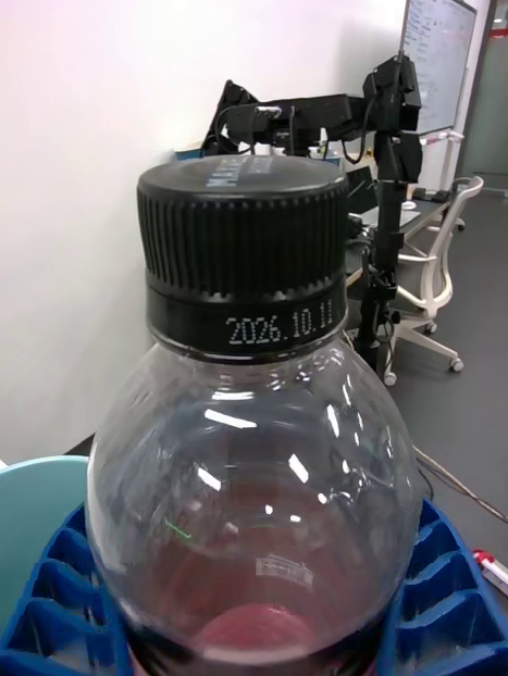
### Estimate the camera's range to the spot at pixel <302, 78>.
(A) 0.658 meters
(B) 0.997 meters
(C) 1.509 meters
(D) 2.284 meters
(D)

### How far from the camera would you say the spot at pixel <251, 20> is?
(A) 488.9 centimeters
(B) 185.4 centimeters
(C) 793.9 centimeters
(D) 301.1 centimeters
(B)

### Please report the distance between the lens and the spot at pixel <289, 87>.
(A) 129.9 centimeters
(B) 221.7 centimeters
(B)

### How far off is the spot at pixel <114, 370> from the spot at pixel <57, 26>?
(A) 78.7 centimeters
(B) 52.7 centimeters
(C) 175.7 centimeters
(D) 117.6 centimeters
(D)

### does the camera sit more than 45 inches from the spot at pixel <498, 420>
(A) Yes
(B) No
(A)

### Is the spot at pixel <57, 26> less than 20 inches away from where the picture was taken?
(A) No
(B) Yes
(A)

